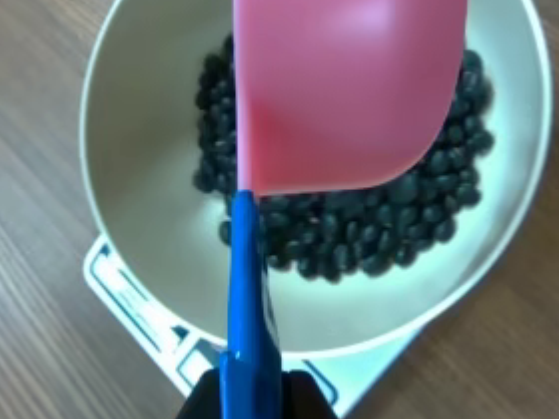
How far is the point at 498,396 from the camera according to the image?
28.6 centimetres

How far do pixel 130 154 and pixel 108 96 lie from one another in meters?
0.025

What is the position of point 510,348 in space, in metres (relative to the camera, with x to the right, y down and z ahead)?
(0.099, 0.059, 0.286)

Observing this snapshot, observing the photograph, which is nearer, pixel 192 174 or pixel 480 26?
pixel 480 26

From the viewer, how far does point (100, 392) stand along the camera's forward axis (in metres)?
0.361

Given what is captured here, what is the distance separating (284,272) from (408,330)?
87 mm

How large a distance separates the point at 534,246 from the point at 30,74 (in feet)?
0.992

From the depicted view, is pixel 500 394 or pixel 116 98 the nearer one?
pixel 116 98

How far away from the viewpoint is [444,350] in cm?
29.5

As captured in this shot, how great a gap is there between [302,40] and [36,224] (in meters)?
0.319

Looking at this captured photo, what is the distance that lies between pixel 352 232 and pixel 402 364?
3.02 inches

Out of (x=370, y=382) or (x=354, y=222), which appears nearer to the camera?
(x=354, y=222)

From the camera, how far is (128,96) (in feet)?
0.865

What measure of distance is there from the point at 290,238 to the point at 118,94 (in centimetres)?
9.2

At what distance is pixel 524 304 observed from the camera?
0.284 metres

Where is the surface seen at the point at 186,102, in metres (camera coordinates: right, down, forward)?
(-0.042, -0.048, 0.287)

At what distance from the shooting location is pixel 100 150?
0.252 metres

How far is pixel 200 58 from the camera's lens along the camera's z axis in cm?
28.6

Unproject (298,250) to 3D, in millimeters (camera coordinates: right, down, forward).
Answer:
(8, 17, 273)

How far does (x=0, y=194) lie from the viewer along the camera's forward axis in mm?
395

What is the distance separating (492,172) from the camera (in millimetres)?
245

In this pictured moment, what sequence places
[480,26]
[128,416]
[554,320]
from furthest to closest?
[128,416], [554,320], [480,26]

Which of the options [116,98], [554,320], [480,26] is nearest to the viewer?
[480,26]
